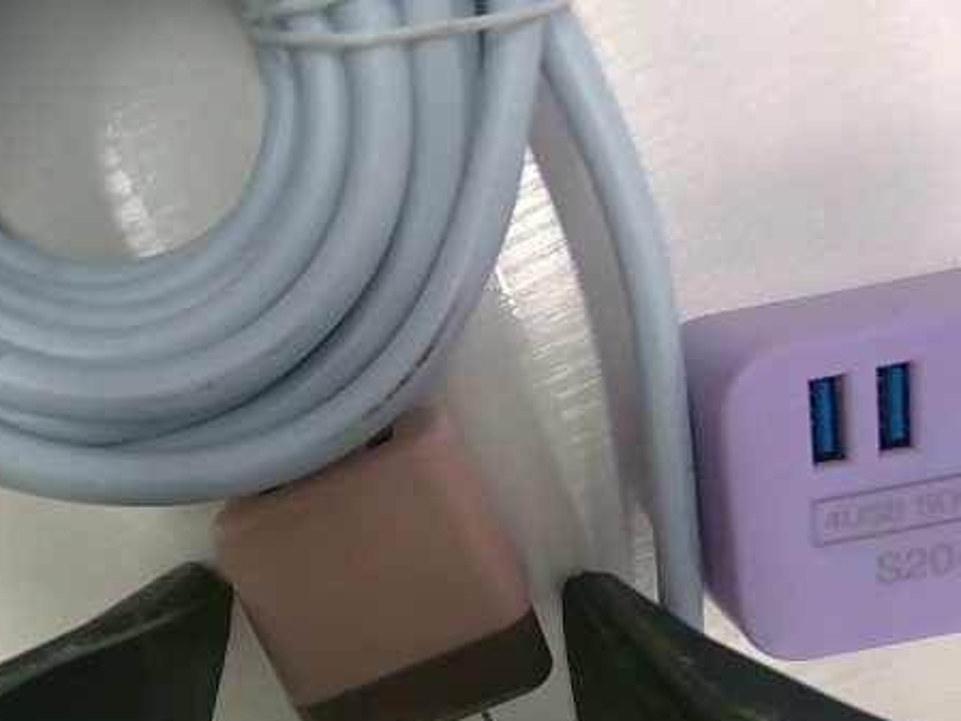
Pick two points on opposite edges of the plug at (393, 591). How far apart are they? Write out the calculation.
Physical size ≈ 3.8 cm
Opposite edges: (267, 654), (503, 537)
Apparent size = √((503 - 267)² + (654 - 537)²) = 263 px
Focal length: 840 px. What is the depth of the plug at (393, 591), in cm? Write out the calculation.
Distance from the camera = focal length · physical size / apparent size = 840 · 3.8 / 263 = 12.1 cm
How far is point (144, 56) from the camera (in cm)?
11.7
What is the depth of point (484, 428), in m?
0.136
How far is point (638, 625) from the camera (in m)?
0.107
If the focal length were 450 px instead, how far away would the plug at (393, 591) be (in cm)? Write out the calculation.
Distance from the camera = focal length · physical size / apparent size = 450 · 3.8 / 263 = 6.5 cm
